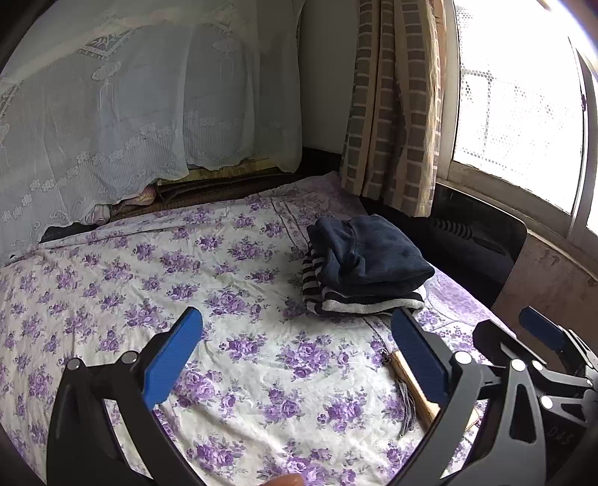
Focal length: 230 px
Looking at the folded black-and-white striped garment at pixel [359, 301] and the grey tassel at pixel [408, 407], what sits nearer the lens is the grey tassel.
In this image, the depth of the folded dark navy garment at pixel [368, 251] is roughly 0.37 m.
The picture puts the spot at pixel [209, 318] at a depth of 0.33 m.
